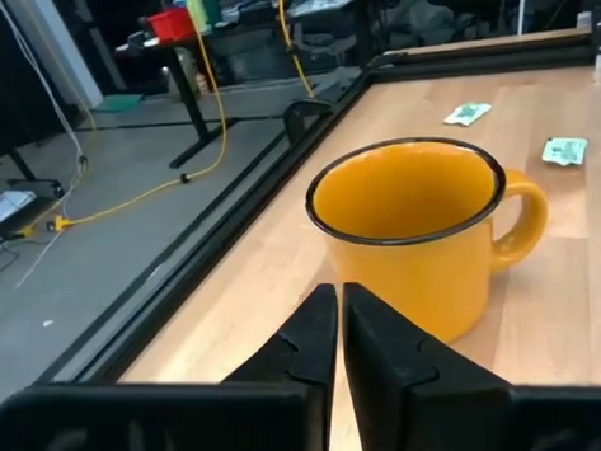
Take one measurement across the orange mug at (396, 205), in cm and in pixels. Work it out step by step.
Actual span ≈ 13.4 cm
Edge pixels: (328, 165), (501, 268)
Apparent span = √((501 − 328)² + (268 − 165)²) = 201 px
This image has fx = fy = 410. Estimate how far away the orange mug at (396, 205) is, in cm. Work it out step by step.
Distance = focal length × actual span ÷ apparent span = 410 × 13.4 ÷ 201 = 27.3 cm
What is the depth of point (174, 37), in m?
2.27
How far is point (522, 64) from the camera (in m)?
0.58
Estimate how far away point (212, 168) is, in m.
2.78
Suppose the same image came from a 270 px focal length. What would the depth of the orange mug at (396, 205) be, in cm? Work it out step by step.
Distance = focal length × actual span ÷ apparent span = 270 × 13.4 ÷ 201 = 18.0 cm
